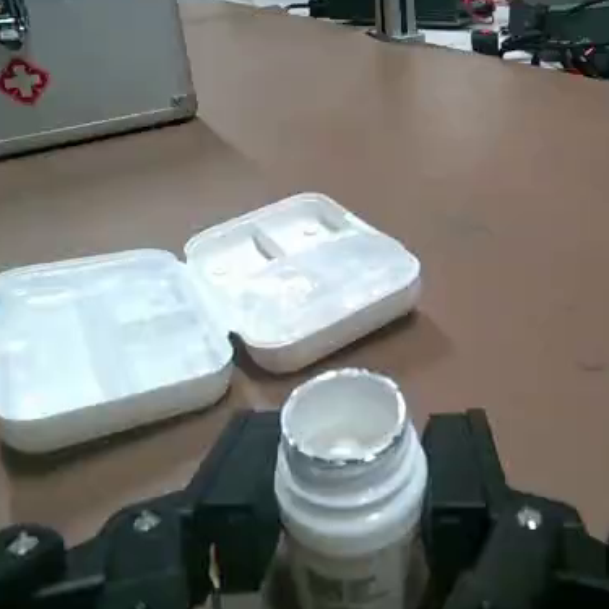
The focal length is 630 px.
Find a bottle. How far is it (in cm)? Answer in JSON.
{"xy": [353, 463], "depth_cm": 11.2}
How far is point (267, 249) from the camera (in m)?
0.290
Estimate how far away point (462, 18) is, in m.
0.923
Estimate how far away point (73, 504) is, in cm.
18.3
